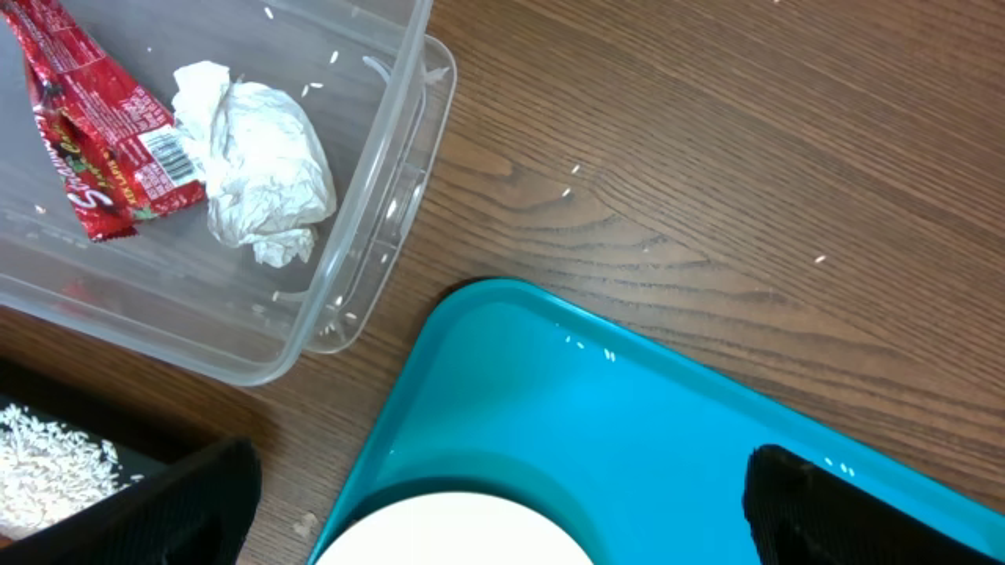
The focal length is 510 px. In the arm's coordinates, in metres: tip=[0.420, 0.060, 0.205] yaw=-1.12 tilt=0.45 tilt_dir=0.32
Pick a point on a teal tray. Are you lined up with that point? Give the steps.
Teal tray: at (550, 413)
Going straight down, the gripper lands at: (480, 336)
Offset right in the image ≈ 0.042 m
Offset up in the image ≈ -0.046 m
Image right, in the arm's axes = (cos(yaw), sin(yaw)) = (cos(-1.12), sin(-1.12)) = (0.436, -0.900)
Image up, in the arm's axes = (-sin(yaw), cos(yaw)) = (0.900, 0.436)
Move = offset right · image right + offset up · image up = 0.042 · (0.436, -0.900) + (-0.046) · (0.900, 0.436) = (-0.023, -0.058) m
Target = tip + move = (0.420, 0.060) + (-0.023, -0.058) = (0.397, 0.002) m
Length of the move = √((-0.023)² + (-0.058)²) = 0.062 m
Lined up (within 0.02 m)? 0.062 ≥ 0.02, so no
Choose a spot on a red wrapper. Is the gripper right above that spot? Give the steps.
Red wrapper: at (105, 126)
Going straight down, the gripper lands at: (480, 336)
Offset right in the image ≈ -0.180 m
Offset up in the image ≈ 0.105 m
Image right, in the arm's axes = (cos(yaw), sin(yaw)) = (cos(-1.12), sin(-1.12)) = (0.436, -0.900)
Image up, in the arm's axes = (-sin(yaw), cos(yaw)) = (0.900, 0.436)
Move = offset right · image right + offset up · image up = -0.180 · (0.436, -0.900) + 0.105 · (0.900, 0.436) = (0.016, 0.208) m
Target = tip + move = (0.420, 0.060) + (0.016, 0.208) = (0.436, 0.268) m
Length of the move = √(0.016² + 0.208²) = 0.209 m
Lined up (within 0.02 m)? 0.209 ≥ 0.02, so no
